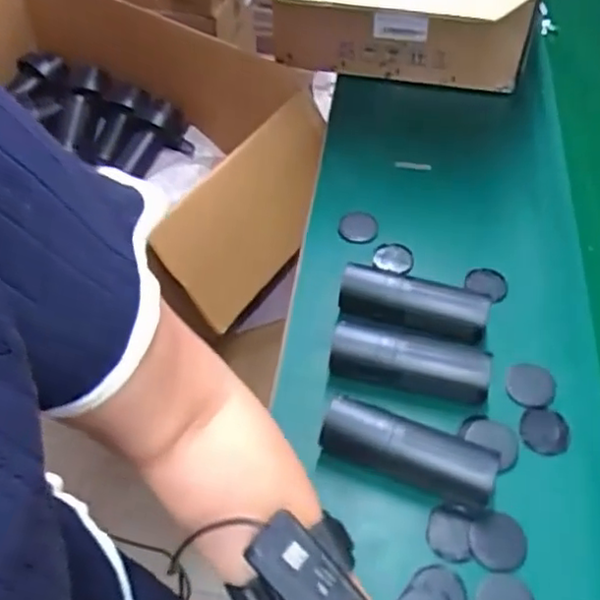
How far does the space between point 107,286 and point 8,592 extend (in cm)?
11.6

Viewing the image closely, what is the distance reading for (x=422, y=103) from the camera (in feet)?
3.510

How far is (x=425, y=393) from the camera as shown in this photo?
67.5 cm

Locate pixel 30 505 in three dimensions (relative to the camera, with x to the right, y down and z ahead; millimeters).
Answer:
(-89, 68, 220)

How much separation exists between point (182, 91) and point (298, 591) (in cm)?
103.8

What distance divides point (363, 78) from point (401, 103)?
0.079 m

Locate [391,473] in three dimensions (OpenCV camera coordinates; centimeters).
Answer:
(8.7, 16.4, 62.2)

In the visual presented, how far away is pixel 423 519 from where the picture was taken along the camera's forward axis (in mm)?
607

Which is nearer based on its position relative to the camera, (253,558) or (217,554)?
(253,558)

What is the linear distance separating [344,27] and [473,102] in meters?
0.252

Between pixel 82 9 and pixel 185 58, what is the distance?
0.764ft

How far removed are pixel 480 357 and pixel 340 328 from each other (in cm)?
14.5

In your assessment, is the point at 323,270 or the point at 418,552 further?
the point at 323,270

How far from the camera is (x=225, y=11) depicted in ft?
6.848

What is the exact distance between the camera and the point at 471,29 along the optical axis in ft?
3.041

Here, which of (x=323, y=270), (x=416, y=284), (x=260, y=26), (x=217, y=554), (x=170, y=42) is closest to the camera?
(x=217, y=554)

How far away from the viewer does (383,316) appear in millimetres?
735

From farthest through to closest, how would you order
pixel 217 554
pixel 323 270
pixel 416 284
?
1. pixel 323 270
2. pixel 416 284
3. pixel 217 554

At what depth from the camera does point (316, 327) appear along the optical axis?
1248 millimetres

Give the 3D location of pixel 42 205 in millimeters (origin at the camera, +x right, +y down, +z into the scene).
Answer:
(-91, -34, 234)

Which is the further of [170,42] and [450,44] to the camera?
[170,42]

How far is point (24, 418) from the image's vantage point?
0.721ft

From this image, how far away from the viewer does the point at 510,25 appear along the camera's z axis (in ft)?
2.896
